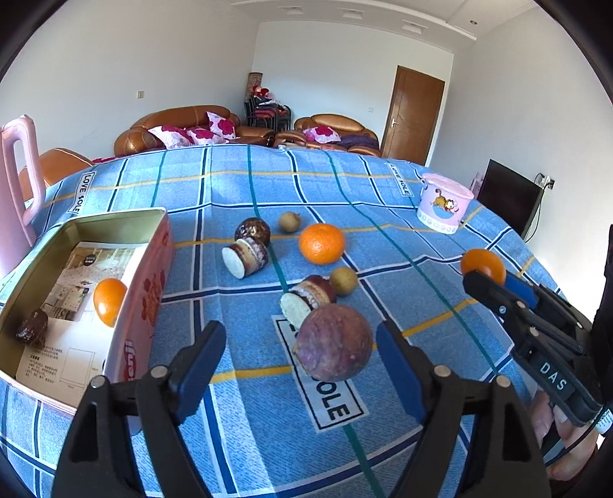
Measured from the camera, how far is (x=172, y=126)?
181.6 centimetres

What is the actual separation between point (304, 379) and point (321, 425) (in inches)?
1.37

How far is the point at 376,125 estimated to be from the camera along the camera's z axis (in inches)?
135.92

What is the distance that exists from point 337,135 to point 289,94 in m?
1.41

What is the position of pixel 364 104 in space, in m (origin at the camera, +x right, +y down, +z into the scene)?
(1.124, -2.738, 3.283)

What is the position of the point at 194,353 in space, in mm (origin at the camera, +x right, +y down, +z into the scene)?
(-39, 34, 77)

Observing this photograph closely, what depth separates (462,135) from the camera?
8.218ft

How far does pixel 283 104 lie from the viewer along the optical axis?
139.33 inches

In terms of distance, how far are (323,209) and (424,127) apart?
14.111 ft

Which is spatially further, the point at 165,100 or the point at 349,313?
the point at 165,100

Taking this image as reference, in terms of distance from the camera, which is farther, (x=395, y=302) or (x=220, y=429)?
(x=395, y=302)

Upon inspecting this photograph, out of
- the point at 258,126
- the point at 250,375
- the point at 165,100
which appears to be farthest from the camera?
the point at 258,126

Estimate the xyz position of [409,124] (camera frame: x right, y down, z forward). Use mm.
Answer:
(1936, -2430, 3289)

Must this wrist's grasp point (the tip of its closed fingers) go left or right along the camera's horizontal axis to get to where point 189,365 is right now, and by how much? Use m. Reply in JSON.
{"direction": "left", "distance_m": 0.038}

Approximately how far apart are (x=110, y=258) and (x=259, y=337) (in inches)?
7.60

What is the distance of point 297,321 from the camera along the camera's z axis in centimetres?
16.9

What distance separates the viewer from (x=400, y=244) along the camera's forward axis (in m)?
0.29

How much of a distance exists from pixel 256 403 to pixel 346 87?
4.44 metres

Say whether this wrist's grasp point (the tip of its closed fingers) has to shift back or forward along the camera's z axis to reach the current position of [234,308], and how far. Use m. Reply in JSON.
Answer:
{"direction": "forward", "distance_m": 0.047}

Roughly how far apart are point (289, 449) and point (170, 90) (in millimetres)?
3285

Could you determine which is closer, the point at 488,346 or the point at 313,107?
the point at 488,346

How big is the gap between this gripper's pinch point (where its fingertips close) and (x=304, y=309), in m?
0.03

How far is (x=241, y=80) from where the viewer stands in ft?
10.24

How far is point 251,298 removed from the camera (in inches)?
7.49

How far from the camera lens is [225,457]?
9.1cm

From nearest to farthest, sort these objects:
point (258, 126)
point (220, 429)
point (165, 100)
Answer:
point (220, 429) → point (165, 100) → point (258, 126)

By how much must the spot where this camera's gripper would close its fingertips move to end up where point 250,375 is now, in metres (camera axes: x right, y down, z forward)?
(-0.031, 0.038, 0.005)
